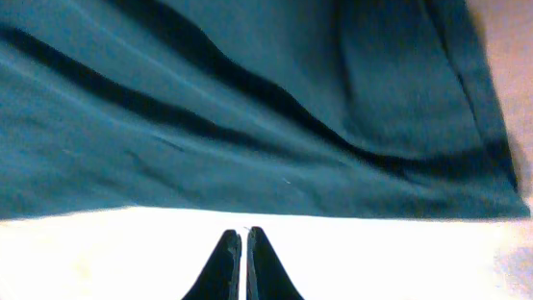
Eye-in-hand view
delta to the black shirt near 227,91 (gripper frame) (centimetres) = left by 1, up by 3, forward by 9
